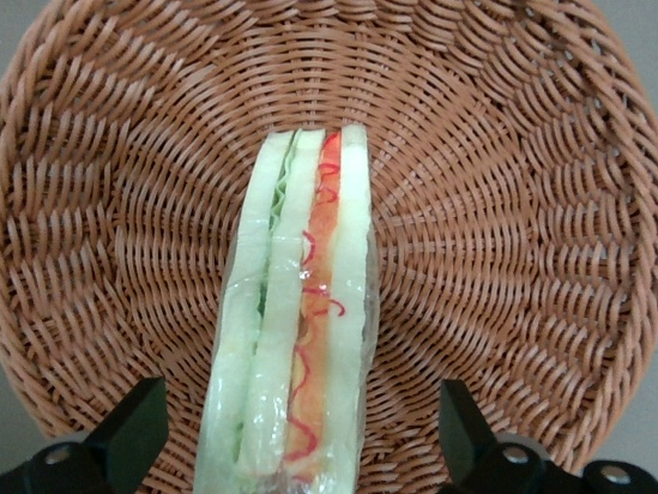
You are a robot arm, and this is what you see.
the sandwich at (296, 327) to the spot at (89, 421) straight line: 136 mm
the spot at (509, 422) to the basket at (530, 160) straight line: 127 mm
the spot at (321, 202) to the spot at (126, 96) straight line: 114 mm
the spot at (590, 474) to the spot at (100, 77) straight line: 225 mm
the sandwich at (296, 327)-to-basket at (530, 160) depth gap: 66 mm
excess range of the spot at (509, 422) relative to the spot at (321, 202): 44 mm
further back: the spot at (442, 67) or the spot at (590, 474): the spot at (442, 67)
camera-to-spot at (89, 421) distance: 223 mm
